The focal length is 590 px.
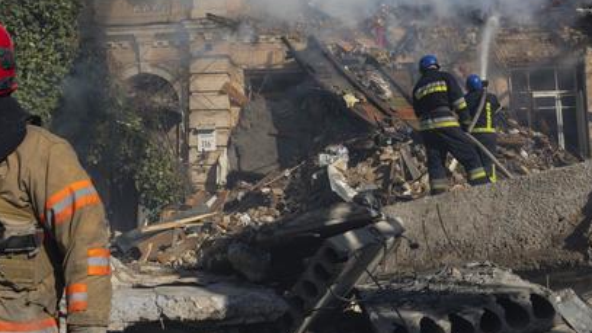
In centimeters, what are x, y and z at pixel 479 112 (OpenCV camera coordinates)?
(217, -63, 740)

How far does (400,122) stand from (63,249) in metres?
9.96

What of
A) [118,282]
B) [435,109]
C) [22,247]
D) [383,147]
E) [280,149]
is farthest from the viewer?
[280,149]

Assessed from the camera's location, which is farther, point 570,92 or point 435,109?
point 570,92

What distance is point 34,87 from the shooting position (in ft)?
41.3

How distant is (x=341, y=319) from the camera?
4.86m

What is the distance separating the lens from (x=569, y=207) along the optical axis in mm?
5143

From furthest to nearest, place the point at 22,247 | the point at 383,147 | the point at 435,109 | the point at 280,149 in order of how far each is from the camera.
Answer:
the point at 280,149
the point at 383,147
the point at 435,109
the point at 22,247

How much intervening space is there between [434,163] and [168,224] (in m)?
4.45

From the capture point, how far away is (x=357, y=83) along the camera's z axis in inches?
473

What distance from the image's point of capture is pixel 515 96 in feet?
45.9

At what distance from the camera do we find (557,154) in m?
12.2

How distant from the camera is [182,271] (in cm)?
573

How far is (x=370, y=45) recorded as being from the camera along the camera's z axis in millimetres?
13901

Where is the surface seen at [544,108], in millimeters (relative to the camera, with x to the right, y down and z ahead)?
(5548, -1284, 14078)

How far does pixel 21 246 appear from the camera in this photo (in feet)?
6.10

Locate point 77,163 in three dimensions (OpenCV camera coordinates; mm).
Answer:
(-780, -12, 2055)

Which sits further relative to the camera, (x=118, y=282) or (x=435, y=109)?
(x=435, y=109)

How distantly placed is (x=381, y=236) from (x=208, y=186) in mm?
8870

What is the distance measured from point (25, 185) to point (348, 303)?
321 centimetres

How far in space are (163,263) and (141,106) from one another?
248 inches

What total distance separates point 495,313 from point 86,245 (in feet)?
10.5

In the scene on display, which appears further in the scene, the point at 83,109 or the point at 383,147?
the point at 83,109
